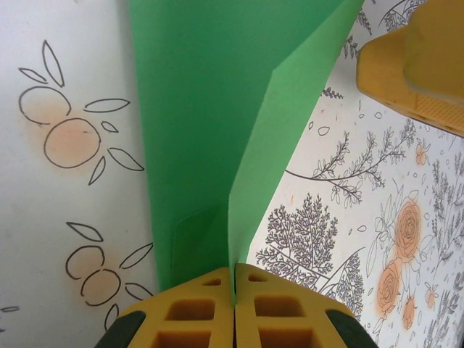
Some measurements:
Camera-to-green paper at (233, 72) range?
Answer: 7.9 cm
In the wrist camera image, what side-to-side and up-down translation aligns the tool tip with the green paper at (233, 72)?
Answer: left by 0.1 cm, up by 6.3 cm
